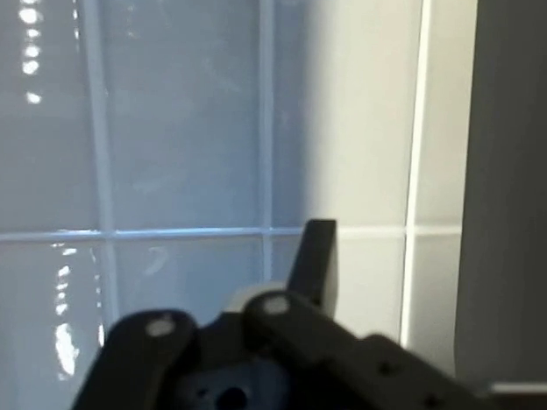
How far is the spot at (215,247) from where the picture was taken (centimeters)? 45.9
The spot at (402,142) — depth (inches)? 17.5
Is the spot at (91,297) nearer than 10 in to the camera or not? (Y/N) N
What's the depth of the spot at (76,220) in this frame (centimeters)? 44.6
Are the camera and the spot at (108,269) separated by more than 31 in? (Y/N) N
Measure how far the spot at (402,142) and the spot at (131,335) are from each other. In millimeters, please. 357
